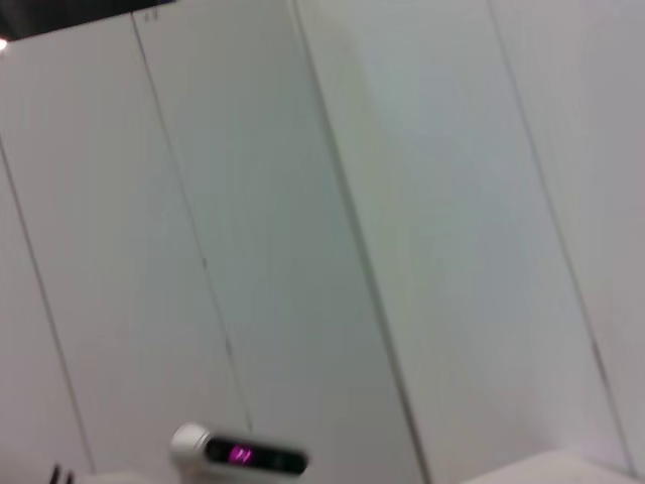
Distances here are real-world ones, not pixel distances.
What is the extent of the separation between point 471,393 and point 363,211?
1.367 feet

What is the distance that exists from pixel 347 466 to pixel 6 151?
0.982 m

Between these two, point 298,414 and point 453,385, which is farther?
point 298,414

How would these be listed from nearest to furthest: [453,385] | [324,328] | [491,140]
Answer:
[491,140] < [453,385] < [324,328]

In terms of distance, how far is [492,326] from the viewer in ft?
2.850

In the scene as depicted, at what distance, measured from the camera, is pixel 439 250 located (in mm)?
951

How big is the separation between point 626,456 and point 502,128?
0.390 meters

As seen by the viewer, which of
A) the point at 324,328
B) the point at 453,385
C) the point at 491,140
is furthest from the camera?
the point at 324,328

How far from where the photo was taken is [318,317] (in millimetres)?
1332

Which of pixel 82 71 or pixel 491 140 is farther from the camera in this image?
pixel 82 71

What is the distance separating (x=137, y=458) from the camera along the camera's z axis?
1.321 metres

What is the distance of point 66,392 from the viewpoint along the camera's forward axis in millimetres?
1289

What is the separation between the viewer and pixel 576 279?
664 mm

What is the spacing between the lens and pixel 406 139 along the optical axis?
3.130 feet

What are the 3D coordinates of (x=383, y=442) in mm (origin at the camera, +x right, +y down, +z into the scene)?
(120, 442, 1366)

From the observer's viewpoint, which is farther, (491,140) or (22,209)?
(22,209)

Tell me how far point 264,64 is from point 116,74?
30.4cm

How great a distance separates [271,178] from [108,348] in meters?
0.498

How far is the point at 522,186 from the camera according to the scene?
707 mm

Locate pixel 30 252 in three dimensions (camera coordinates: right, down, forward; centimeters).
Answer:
(-61.4, 1.8, 126.7)

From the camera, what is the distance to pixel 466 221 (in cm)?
85.2

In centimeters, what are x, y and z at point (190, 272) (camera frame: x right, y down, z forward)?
(-29.6, 6.2, 130.5)

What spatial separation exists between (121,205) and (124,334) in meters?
0.273
